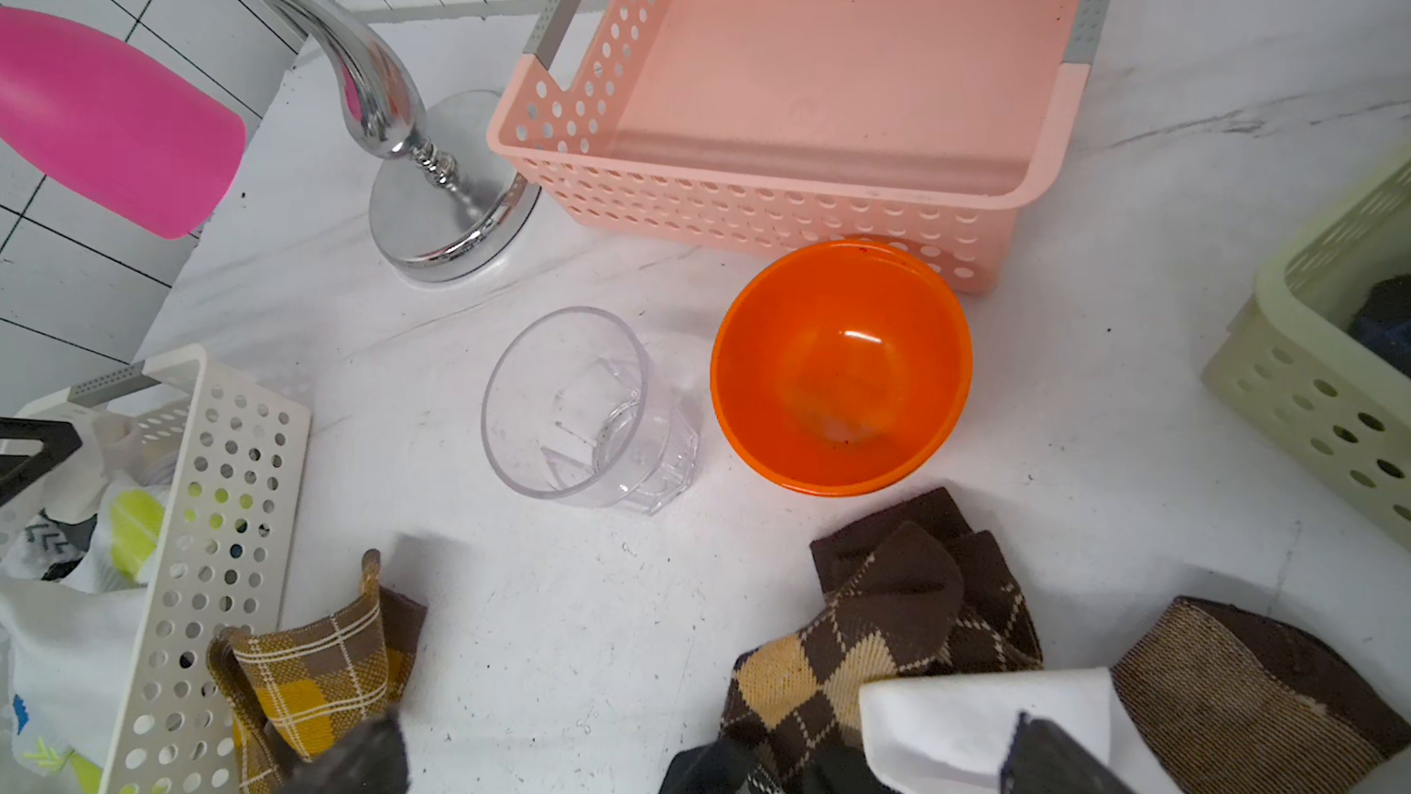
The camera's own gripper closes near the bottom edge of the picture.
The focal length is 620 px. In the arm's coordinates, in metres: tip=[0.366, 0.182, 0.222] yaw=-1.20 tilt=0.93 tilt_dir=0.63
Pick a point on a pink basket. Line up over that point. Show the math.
Pink basket: pixel (835, 70)
Spot straight below the gripper: (848, 723)
Offset right in the picture ≈ 0.021 m (measured in the arm's xy plane; from this camera angle, the point appears left of the landing spot)
Offset up in the picture ≈ 0.345 m
Picture right, in the arm's axes = (cos(yaw), sin(yaw)) = (cos(-1.20), sin(-1.20)) = (0.362, -0.932)
Picture up, in the arm's axes = (-sin(yaw), cos(yaw)) = (0.932, 0.362)
Move = offset right * picture right + offset up * picture up = 0.021 * (0.362, -0.932) + 0.345 * (0.932, 0.362) = (0.329, 0.105) m
New position = tip + move = (0.366, 0.182) + (0.329, 0.105) = (0.695, 0.287) m
Length of the move = sqrt(0.329^2 + 0.105^2) = 0.345 m
Already lined up (within 0.02 m)? 0.345 >= 0.02, so no
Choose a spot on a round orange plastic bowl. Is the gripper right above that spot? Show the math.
Round orange plastic bowl: pixel (841, 361)
Spot straight below the gripper: (848, 723)
Offset right in the picture ≈ 0.010 m
Offset up in the picture ≈ 0.152 m
Picture right, in the arm's axes = (cos(yaw), sin(yaw)) = (cos(-1.20), sin(-1.20)) = (0.362, -0.932)
Picture up, in the arm's axes = (-sin(yaw), cos(yaw)) = (0.932, 0.362)
Move = offset right * picture right + offset up * picture up = 0.010 * (0.362, -0.932) + 0.152 * (0.932, 0.362) = (0.145, 0.046) m
New position = tip + move = (0.366, 0.182) + (0.145, 0.046) = (0.511, 0.228) m
Length of the move = sqrt(0.145^2 + 0.046^2) = 0.152 m
Lined up (within 0.02 m)? 0.152 >= 0.02, so no
